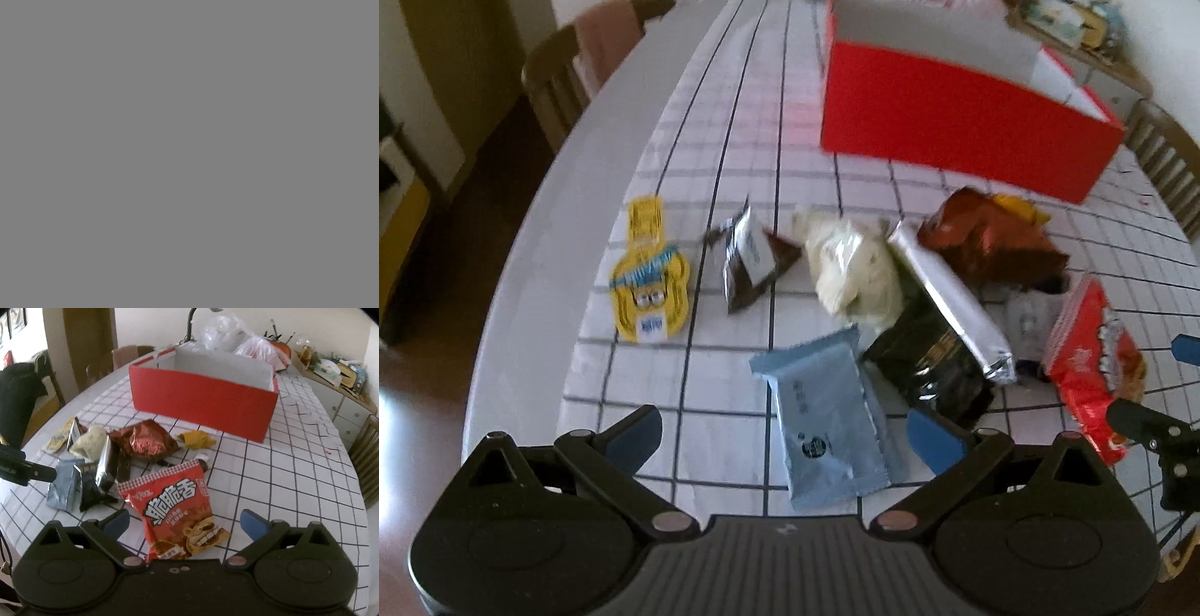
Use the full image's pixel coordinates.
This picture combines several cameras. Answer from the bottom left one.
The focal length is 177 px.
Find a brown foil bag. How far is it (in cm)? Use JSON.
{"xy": [144, 440], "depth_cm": 23.0}
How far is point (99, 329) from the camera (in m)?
1.74
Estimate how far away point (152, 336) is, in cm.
98.0
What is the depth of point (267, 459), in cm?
28.1
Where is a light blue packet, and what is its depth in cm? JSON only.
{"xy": [65, 486], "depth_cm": 21.8}
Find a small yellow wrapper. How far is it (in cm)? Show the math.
Position in the image: (198, 439)
Endpoints: (195, 429), (198, 449)
Size in the image = √((198 − 195)² + (449 − 429)²) = 20 px
True size ≈ 3.4 cm
Depth = focal length × true size / size in the image = 177 × 3.4 / 20 = 30.1 cm
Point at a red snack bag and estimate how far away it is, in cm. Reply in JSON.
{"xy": [177, 509], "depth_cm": 17.8}
